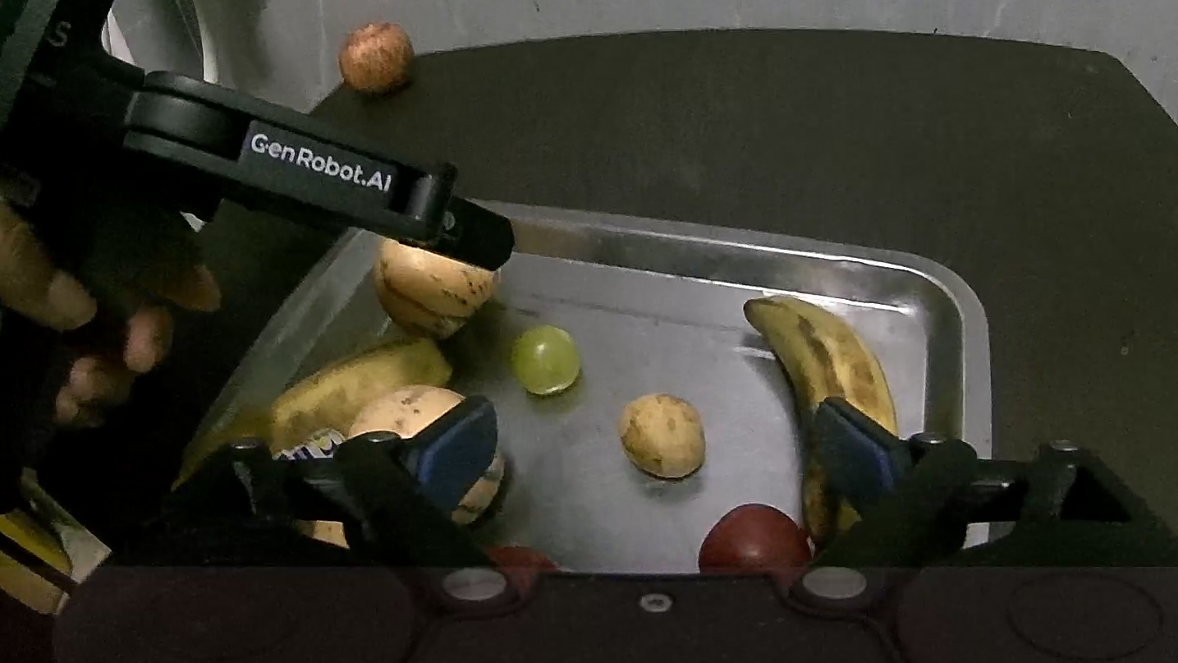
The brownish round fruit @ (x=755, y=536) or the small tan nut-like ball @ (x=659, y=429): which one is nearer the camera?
The brownish round fruit
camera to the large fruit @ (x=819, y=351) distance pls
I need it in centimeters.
21 centimeters
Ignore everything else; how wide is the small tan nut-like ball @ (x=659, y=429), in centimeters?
3 centimeters
